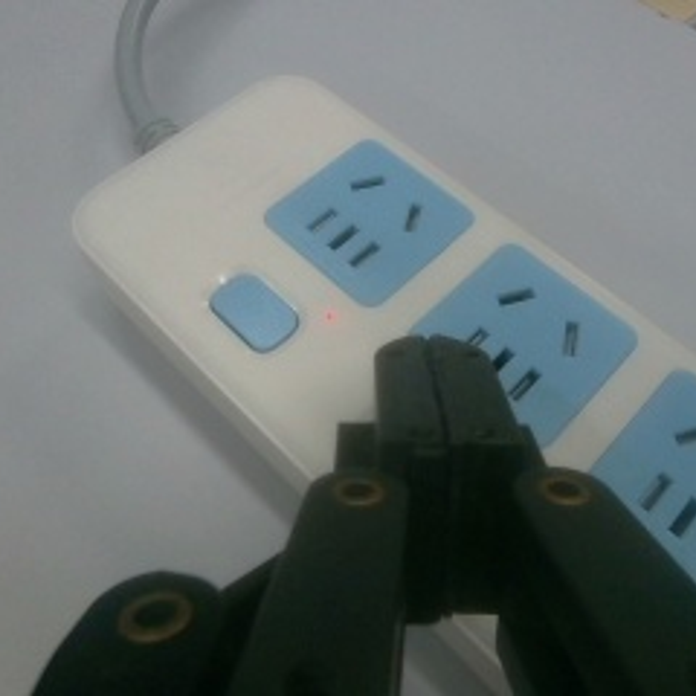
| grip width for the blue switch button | 1 centimeter |
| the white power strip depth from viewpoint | 12 centimeters |
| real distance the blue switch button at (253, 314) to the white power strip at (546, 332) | 6 centimeters |
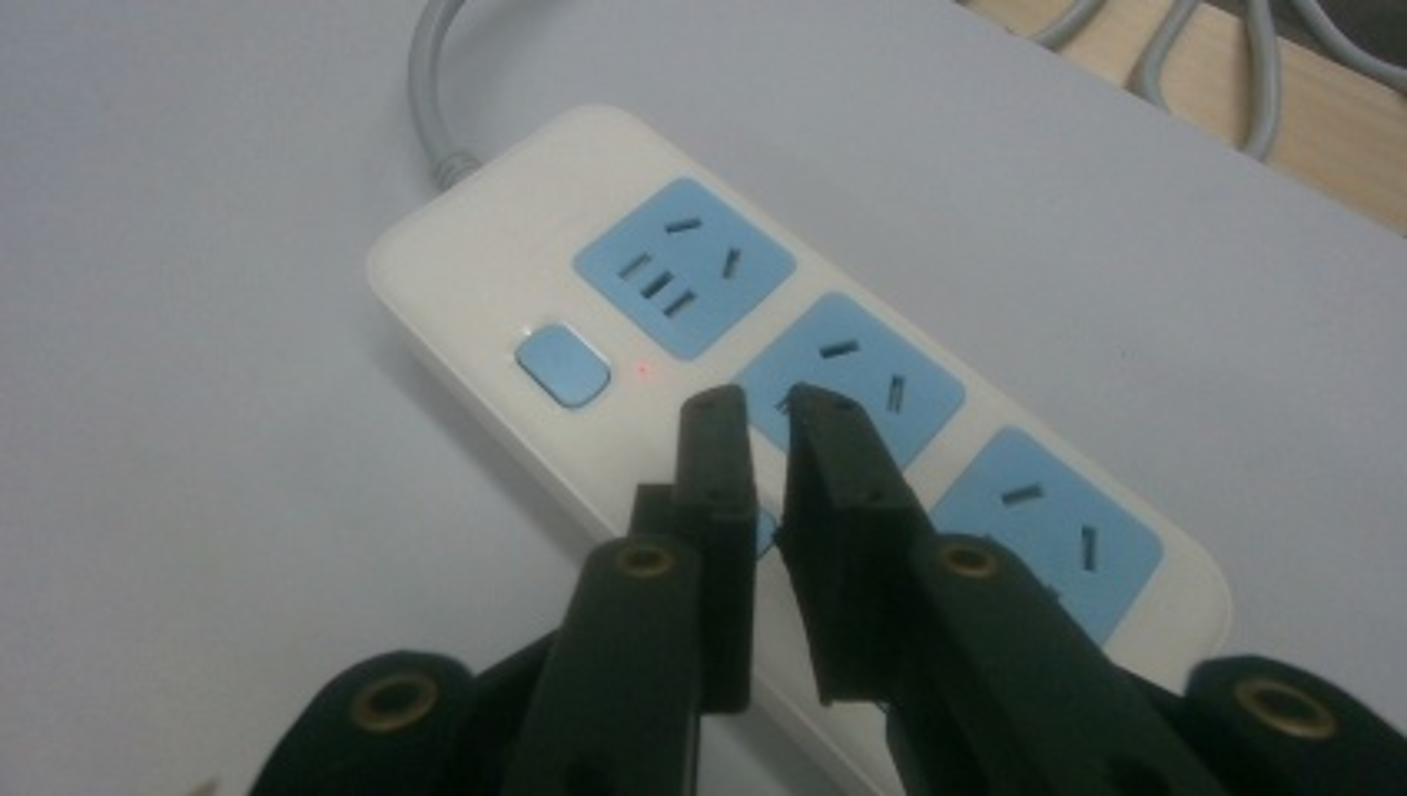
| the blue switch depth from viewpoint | 14 centimeters |
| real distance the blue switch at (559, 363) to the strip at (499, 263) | 3 centimeters |
